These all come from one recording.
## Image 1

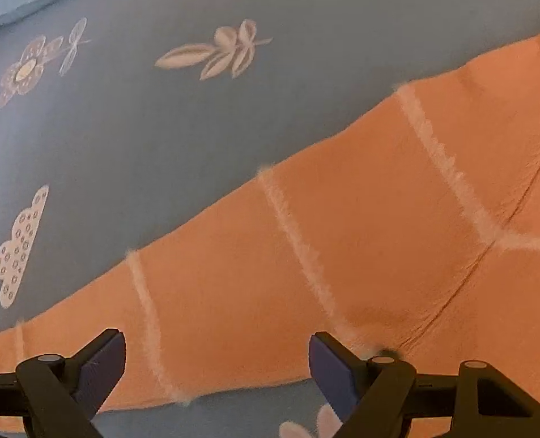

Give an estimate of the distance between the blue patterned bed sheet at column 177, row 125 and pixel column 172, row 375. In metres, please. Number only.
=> 0.21
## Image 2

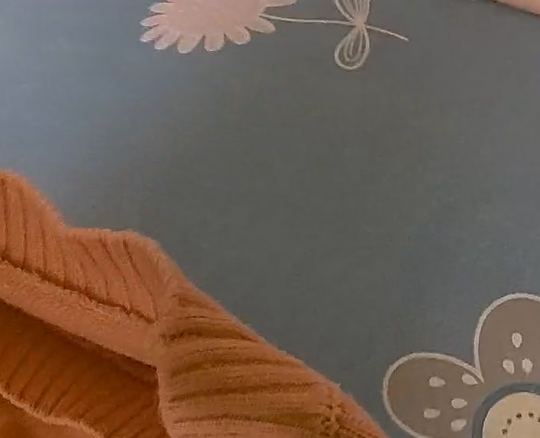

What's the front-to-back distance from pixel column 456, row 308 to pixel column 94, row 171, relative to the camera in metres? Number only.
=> 0.11
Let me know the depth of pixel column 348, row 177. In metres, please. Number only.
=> 0.40
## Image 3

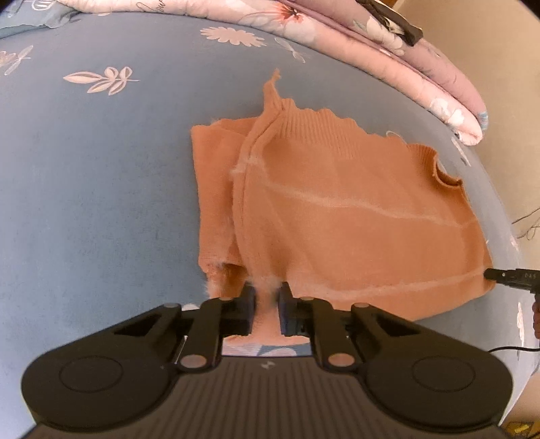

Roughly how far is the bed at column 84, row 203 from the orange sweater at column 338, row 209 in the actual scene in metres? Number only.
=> 0.23
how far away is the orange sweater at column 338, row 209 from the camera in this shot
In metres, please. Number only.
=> 0.24
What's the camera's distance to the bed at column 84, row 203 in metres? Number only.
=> 0.18
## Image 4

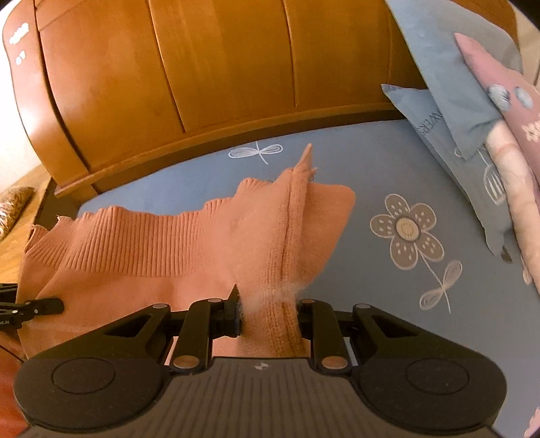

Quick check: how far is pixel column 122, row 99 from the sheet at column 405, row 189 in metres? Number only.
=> 0.60
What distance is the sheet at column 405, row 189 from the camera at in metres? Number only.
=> 0.44
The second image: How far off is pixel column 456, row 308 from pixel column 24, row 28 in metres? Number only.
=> 0.53
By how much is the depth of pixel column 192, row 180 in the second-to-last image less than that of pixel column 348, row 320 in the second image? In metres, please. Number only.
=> 0.12
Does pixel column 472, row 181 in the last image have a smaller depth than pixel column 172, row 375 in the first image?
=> no
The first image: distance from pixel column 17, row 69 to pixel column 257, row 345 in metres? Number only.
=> 0.65
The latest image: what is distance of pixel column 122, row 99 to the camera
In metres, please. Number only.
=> 0.41
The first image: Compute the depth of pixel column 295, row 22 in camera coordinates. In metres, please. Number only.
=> 0.36
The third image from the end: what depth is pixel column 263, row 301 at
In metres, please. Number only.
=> 0.36
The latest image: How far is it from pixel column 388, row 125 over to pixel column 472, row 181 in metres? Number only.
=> 0.26
